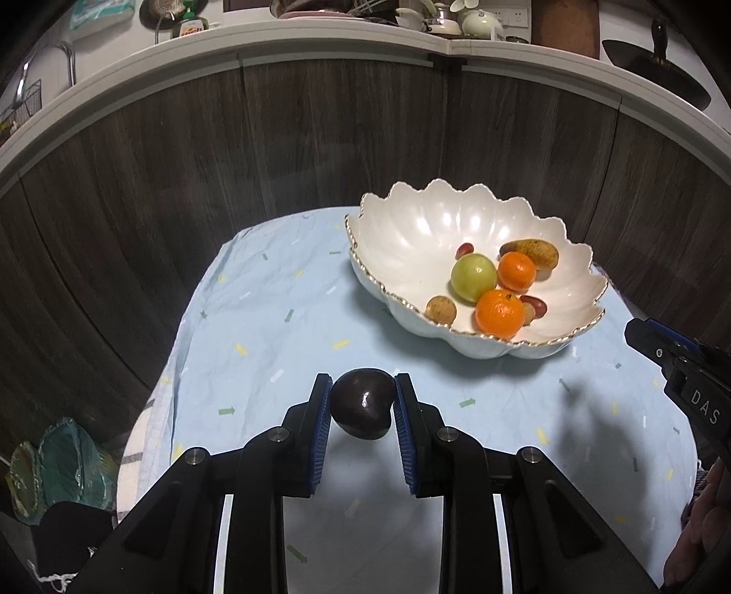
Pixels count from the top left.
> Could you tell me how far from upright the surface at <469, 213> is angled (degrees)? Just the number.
41
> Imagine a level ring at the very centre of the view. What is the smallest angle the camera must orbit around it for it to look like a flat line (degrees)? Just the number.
43
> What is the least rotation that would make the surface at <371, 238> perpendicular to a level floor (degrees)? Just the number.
32
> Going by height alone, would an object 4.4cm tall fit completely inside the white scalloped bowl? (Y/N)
Y.
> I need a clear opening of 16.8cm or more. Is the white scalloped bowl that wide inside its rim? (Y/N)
Y.
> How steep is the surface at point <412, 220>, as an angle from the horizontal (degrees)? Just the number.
50
